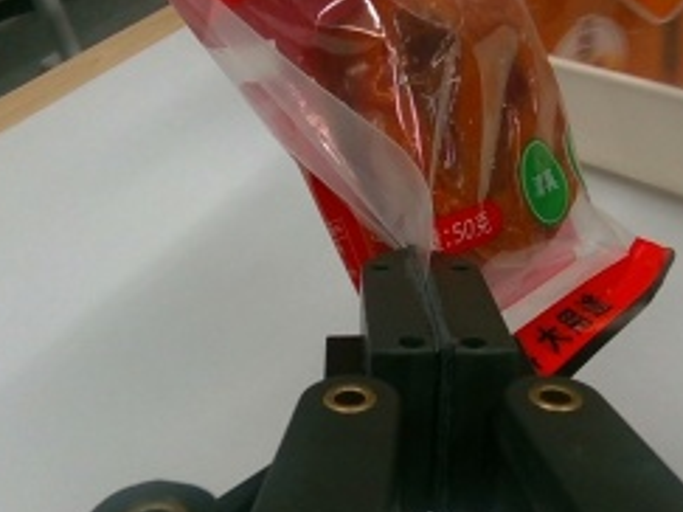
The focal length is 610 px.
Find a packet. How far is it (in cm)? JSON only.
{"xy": [394, 80], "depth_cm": 12.5}
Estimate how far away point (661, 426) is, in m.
0.197
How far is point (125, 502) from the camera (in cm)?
6.2
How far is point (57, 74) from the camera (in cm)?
39.8
